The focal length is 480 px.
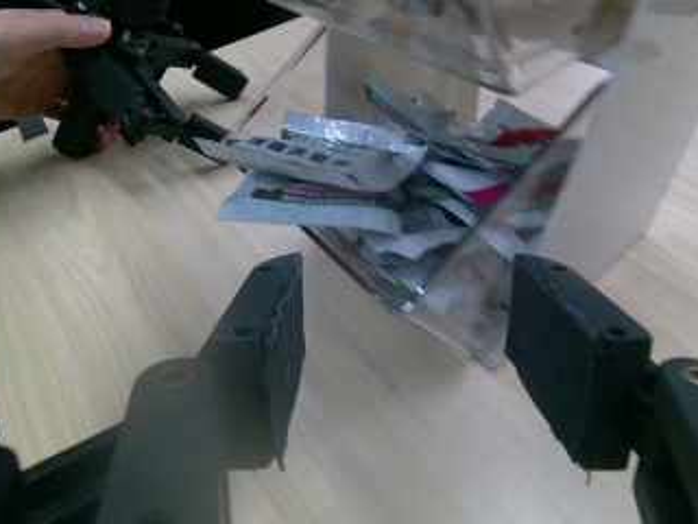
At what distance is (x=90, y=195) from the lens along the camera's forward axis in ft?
1.110

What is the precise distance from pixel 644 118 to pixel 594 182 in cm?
2.7

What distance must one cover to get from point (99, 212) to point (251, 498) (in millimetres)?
227

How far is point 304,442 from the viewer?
200mm

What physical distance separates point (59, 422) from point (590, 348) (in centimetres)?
23.4

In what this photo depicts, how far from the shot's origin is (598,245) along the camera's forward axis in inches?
8.13

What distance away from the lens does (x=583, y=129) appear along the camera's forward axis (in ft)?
0.464

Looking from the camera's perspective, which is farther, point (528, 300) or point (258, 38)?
point (258, 38)

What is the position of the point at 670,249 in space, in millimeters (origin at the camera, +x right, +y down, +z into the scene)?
(170, -6, 242)

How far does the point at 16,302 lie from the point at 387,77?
0.802 ft

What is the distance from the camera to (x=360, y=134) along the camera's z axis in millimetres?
211

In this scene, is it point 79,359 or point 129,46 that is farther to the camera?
point 129,46

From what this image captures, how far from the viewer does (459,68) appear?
0.431 feet

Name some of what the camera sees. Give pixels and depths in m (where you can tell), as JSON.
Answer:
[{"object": "clear box", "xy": [513, 164]}, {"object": "silver packets", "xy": [326, 164], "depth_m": 0.177}]

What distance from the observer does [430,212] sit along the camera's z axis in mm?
204

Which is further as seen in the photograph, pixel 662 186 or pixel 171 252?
pixel 171 252

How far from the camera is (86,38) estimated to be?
287 mm

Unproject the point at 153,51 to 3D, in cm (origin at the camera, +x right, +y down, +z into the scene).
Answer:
(-14.1, -15.3, 34.8)
